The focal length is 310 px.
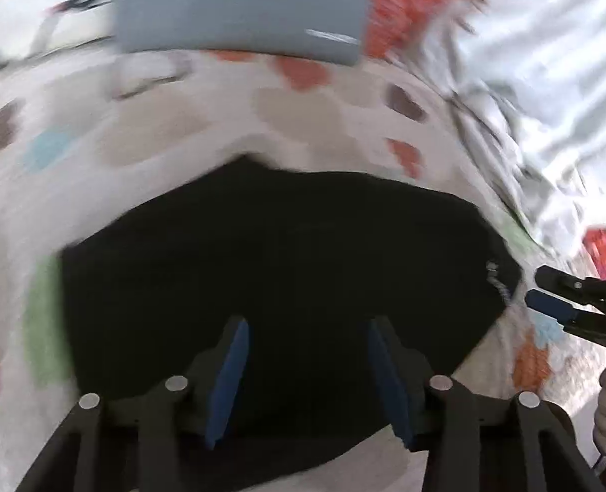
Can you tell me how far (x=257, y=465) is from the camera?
0.506ft

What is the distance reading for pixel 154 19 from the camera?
0.912ft

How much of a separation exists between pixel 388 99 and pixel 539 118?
10.48 inches

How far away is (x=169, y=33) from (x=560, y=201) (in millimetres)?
596

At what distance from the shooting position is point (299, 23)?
1.164ft

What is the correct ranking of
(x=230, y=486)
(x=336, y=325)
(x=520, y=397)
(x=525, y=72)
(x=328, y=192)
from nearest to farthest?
(x=520, y=397)
(x=230, y=486)
(x=336, y=325)
(x=328, y=192)
(x=525, y=72)

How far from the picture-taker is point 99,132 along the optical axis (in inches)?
9.30

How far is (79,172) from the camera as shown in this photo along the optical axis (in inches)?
8.39

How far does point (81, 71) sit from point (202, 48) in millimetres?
165

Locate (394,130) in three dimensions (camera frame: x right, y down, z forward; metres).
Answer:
(0.123, -0.155, 0.380)

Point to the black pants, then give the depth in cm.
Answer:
(291, 266), 22.2 cm

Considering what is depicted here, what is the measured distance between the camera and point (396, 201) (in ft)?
0.952

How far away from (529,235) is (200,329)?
45.6 cm

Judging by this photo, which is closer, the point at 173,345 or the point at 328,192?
the point at 173,345

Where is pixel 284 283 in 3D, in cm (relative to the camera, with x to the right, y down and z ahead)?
(-1.3, 2.6, 21.4)

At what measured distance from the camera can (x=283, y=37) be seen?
0.360 metres

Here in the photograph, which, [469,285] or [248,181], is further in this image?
[469,285]

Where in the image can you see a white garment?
(577, 71)

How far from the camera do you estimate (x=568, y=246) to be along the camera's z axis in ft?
1.098
